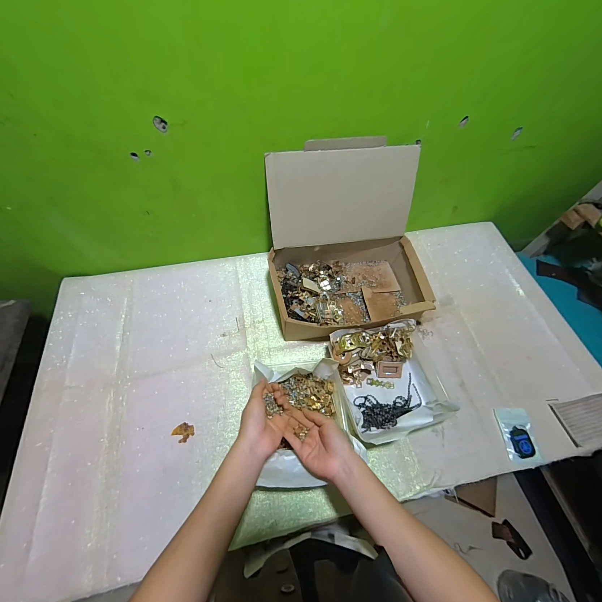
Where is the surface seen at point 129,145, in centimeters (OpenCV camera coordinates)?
(-28.4, -25.6, 43.7)

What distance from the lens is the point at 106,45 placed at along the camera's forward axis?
0.340 metres

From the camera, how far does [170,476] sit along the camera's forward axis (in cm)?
47.5

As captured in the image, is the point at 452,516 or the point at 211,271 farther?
the point at 452,516

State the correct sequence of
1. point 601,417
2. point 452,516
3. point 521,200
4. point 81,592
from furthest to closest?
point 452,516 > point 521,200 > point 601,417 > point 81,592

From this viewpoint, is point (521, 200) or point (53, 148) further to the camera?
point (521, 200)

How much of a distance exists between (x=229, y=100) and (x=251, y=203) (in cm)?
18.9

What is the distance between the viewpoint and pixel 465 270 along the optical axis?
71.4 cm

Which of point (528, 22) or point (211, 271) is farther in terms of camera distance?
point (211, 271)

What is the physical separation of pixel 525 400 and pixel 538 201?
24.19 inches

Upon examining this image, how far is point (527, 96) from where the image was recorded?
519 mm

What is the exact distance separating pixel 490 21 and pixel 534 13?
0.079 m

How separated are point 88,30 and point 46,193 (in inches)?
10.92

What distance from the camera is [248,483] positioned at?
1.121ft

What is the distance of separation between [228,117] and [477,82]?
17.46 inches

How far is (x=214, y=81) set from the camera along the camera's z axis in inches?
15.65

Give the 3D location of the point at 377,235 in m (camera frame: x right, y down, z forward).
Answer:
(0.183, -0.158, 0.634)

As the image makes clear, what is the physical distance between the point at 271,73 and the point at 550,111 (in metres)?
0.587

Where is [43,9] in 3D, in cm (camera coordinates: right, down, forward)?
(-29.6, -33.4, 30.4)

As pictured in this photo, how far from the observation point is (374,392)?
0.559 meters

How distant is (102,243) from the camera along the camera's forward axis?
60.2cm

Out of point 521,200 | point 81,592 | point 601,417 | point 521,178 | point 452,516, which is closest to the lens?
point 81,592

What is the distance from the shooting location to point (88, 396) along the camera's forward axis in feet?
1.730
